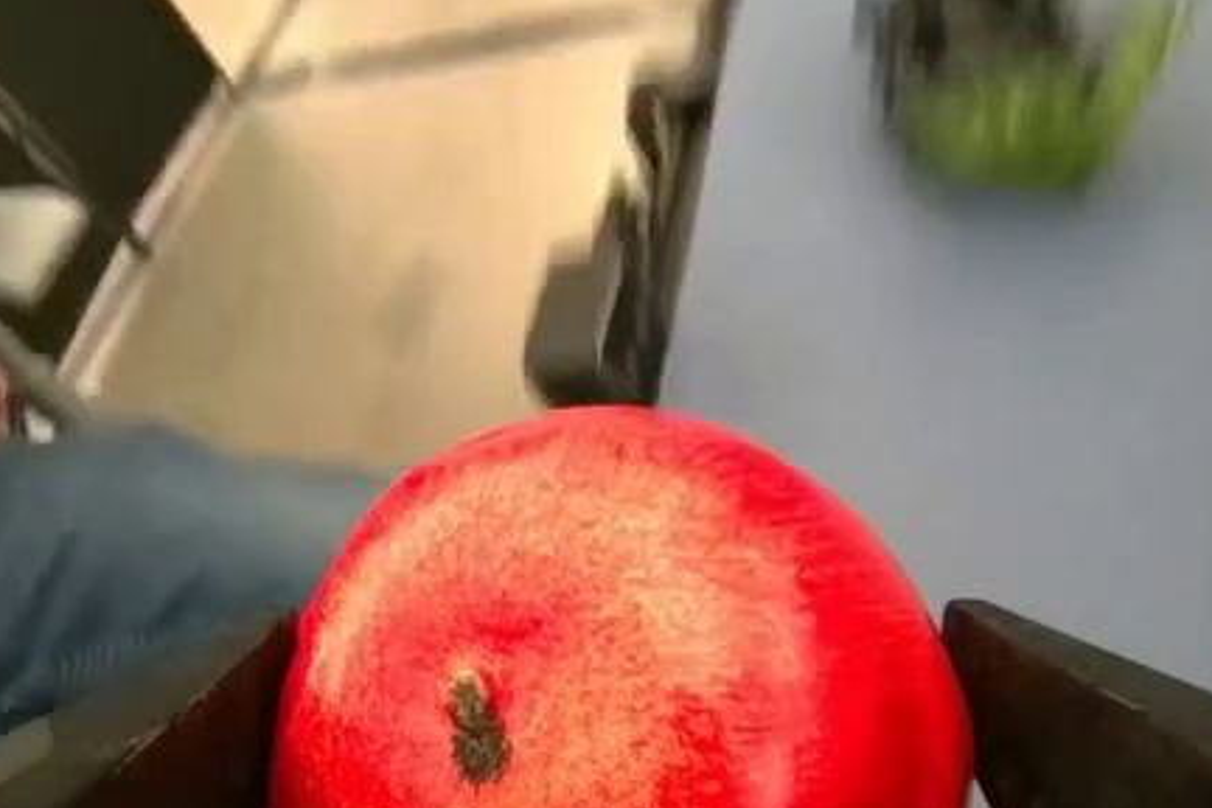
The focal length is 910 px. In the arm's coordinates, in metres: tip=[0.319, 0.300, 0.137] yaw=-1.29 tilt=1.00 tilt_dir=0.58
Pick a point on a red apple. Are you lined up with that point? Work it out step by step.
Red apple: at (627, 705)
Spot straight below the gripper: (616, 635)
Gap right in the image: about 0.008 m
Gap up in the image: about -0.018 m
Image right, in the arm's axes = (cos(yaw), sin(yaw)) = (cos(-1.29), sin(-1.29)) = (0.277, -0.961)
Image up, in the arm's axes = (-sin(yaw), cos(yaw)) = (0.961, 0.277)
Move = gap right * image right + gap up * image up = 0.008 * (0.277, -0.961) + (-0.018) * (0.961, 0.277) = (-0.015, -0.013) m
Target = tip + move = (0.319, 0.300) + (-0.015, -0.013) = (0.304, 0.287) m
Length of the move = sqrt((-0.015)^2 + (-0.013)^2) = 0.01985 m
Lined up (within 0.02 m)? 0.01985 < 0.02, so yes
